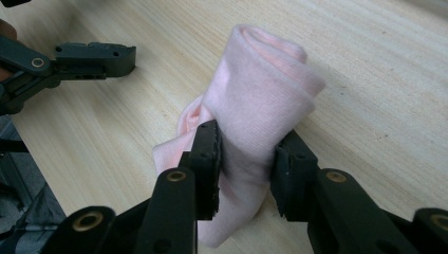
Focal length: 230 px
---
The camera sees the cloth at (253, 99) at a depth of 3.1 inches.
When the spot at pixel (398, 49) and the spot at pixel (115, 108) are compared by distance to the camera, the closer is the spot at pixel (398, 49).
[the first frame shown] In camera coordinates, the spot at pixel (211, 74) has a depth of 5.1 inches.
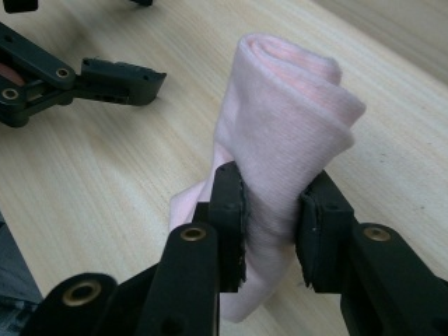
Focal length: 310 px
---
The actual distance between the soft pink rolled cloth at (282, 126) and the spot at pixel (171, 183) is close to 3.7 inches.
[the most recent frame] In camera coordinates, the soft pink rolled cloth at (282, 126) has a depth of 3.0 inches.
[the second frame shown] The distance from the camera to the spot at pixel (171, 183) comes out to 6.2 inches.
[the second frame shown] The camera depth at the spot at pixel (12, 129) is 7.8 inches.
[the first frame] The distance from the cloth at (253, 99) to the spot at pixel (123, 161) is 4.1 inches.
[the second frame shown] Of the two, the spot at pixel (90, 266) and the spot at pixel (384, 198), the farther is the spot at pixel (90, 266).
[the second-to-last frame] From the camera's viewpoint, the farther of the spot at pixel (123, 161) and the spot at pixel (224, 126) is the spot at pixel (123, 161).
